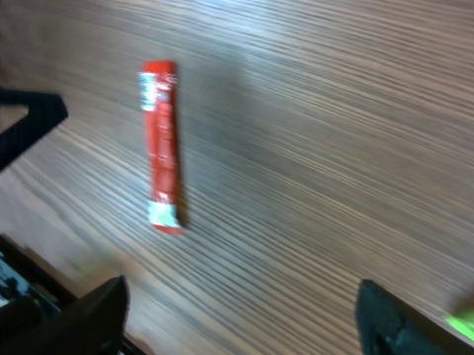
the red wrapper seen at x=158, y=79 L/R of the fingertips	Left.
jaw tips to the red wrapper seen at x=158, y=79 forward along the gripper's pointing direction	0.217 metres.
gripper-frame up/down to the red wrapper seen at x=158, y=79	0.033 metres up.
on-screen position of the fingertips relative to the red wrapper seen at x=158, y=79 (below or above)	Below.
